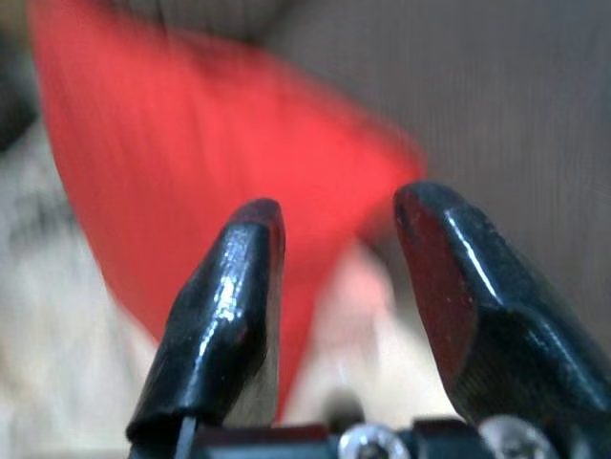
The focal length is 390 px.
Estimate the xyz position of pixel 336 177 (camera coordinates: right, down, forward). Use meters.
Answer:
(0.022, -0.031, 0.255)

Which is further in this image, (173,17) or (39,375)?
(39,375)

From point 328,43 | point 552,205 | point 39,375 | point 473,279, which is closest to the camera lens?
point 473,279

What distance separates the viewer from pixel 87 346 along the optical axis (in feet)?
2.602

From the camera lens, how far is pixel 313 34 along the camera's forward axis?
325 millimetres

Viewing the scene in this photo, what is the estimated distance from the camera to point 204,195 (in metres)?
0.286

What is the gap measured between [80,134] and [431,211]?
0.377m

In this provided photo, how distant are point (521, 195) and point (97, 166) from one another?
1.190ft

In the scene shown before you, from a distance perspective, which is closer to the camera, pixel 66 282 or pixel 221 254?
pixel 221 254

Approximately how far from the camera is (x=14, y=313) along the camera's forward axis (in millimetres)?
828

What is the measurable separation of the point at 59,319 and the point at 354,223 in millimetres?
804

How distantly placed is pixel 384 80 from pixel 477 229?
0.259 m

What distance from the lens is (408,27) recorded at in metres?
0.301

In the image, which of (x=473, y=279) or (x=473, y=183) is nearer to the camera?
(x=473, y=279)

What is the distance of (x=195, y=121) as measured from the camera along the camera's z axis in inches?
11.12

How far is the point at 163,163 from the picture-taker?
299 mm

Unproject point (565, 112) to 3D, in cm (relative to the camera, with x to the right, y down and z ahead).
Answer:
(17.9, -7.6, 25.9)

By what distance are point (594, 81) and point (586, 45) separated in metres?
0.027

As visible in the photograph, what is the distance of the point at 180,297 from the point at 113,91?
1.010 ft

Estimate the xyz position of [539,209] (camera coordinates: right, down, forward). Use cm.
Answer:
(16.5, -1.0, 26.5)

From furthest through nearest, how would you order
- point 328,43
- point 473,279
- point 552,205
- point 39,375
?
1. point 39,375
2. point 328,43
3. point 552,205
4. point 473,279

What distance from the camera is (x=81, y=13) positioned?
0.331 m

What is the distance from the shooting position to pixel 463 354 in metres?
0.065
